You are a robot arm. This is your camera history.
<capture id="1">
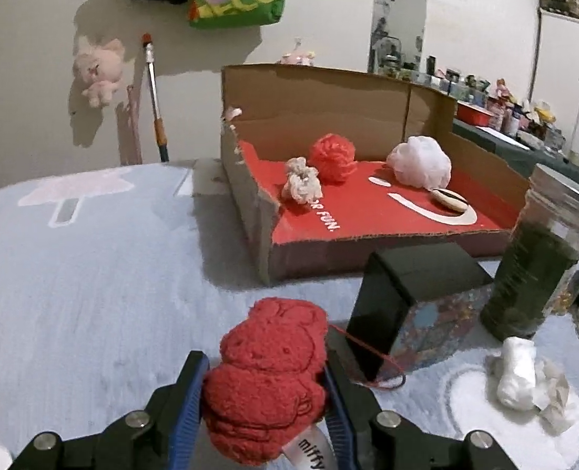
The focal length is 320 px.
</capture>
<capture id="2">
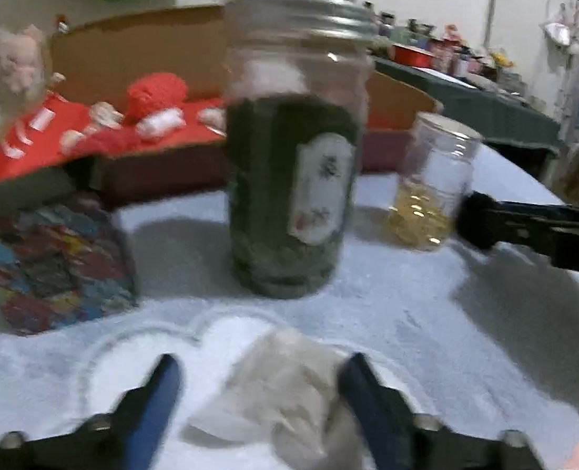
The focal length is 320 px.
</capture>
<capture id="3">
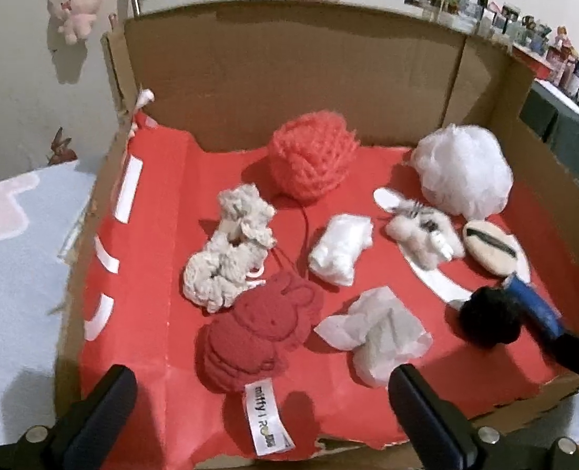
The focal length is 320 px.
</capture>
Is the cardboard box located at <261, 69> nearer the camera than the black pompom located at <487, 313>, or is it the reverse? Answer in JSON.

{"estimate": "black pompom"}

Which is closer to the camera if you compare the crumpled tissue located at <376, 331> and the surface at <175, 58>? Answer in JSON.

{"estimate": "crumpled tissue located at <376, 331>"}

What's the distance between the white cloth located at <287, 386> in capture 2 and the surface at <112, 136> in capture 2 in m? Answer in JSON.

{"estimate_m": 0.232}

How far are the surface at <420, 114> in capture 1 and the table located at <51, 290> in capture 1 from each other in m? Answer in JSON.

{"estimate_m": 0.539}

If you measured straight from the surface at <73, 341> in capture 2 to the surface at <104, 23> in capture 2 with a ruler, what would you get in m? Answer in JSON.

{"estimate_m": 0.390}

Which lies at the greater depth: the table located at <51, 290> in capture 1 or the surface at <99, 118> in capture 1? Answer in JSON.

{"estimate": "surface at <99, 118> in capture 1"}

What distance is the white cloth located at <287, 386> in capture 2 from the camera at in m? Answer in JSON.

{"estimate_m": 0.098}

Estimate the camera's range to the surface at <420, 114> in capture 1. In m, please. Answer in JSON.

{"estimate_m": 0.472}

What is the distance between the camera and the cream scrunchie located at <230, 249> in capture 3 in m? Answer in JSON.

{"estimate_m": 0.184}

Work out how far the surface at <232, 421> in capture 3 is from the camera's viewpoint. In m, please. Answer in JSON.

{"estimate_m": 0.136}

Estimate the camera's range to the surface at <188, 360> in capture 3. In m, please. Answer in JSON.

{"estimate_m": 0.152}

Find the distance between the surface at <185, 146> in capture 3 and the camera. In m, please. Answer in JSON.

{"estimate_m": 0.248}

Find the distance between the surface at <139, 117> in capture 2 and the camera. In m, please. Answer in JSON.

{"estimate_m": 0.318}

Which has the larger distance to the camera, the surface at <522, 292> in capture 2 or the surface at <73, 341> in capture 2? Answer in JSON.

{"estimate": "surface at <522, 292> in capture 2"}

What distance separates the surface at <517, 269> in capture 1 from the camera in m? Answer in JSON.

{"estimate_m": 0.185}

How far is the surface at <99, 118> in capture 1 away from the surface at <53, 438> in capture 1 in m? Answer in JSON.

{"estimate_m": 1.314}

